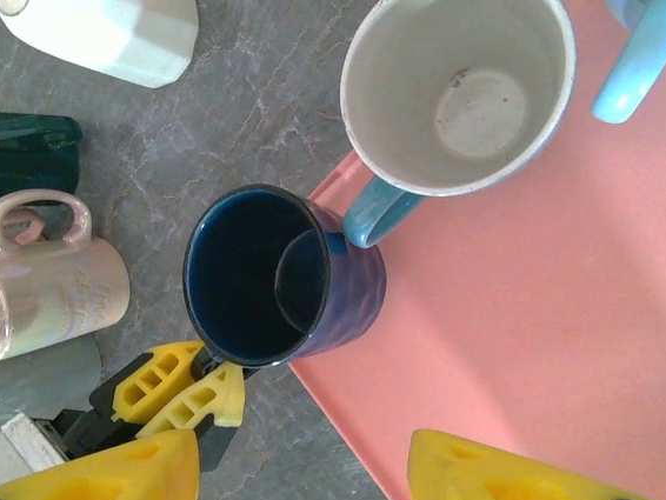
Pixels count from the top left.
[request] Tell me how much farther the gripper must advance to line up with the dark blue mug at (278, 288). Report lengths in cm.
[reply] Close to 19.9 centimeters.
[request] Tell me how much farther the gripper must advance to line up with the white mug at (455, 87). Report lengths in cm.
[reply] Close to 20.6 centimeters.
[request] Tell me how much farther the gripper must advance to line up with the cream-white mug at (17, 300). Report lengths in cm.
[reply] Close to 22.0 centimeters.
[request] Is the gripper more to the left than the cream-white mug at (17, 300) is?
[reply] no
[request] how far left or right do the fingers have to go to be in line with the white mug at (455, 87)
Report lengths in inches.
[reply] Should be 3.3 inches to the right.
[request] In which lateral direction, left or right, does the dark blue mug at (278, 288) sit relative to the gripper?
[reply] The answer is left.
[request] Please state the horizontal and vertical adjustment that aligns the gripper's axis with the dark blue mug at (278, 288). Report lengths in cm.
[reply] To line the gripper up with the dark blue mug at (278, 288) in its own frame, it should move 1.6 centimeters to the left and 6.5 centimeters down.
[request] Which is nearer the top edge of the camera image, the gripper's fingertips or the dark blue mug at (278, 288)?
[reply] The dark blue mug at (278, 288) is nearer the top of the camera image than the gripper's fingertips.
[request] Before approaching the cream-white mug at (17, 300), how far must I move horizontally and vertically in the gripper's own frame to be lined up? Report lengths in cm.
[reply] Move 20.6 centimeters to the left and 8.6 centimeters down.
